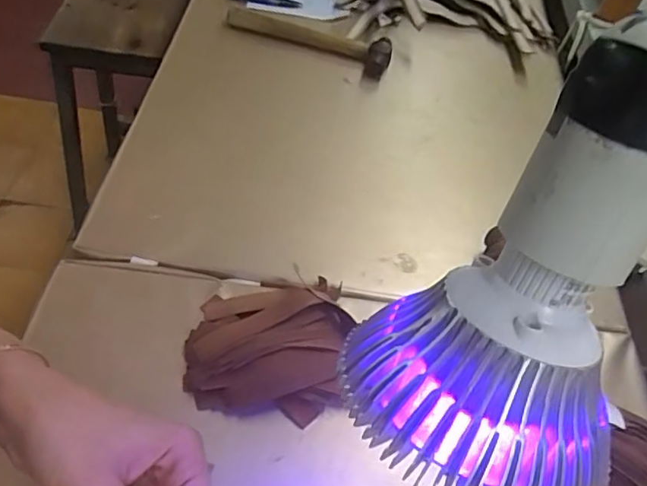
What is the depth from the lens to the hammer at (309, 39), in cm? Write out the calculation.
Edges: (225, 22), (391, 58)
Actual size across the line of sight ≈ 22.3 cm
Apparent size = √((391 − 225)² + (58 − 22)²) = 170 px
Focal length ≈ 550 px
Distance = focal length × actual size / apparent size = 550 × 22.3 / 170 = 72.1 cm
